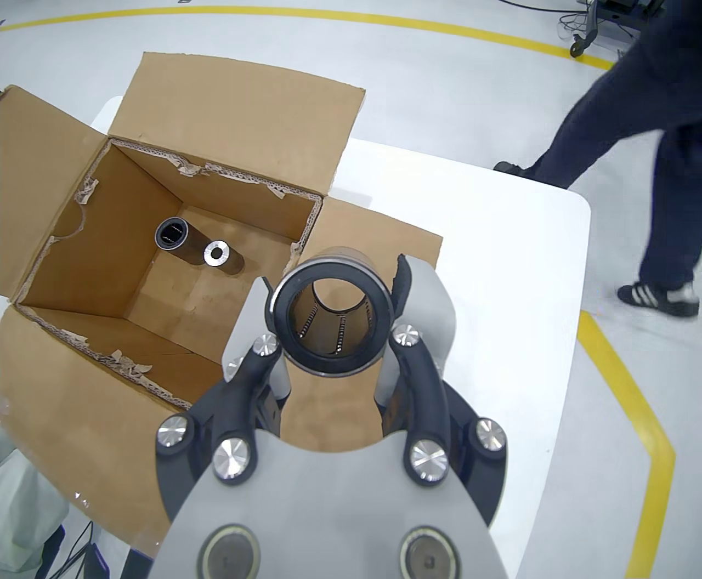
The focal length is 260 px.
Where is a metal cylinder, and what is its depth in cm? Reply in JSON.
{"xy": [176, 236], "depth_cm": 39.0}
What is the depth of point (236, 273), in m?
0.411
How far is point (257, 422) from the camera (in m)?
0.073
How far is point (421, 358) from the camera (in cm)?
7.8
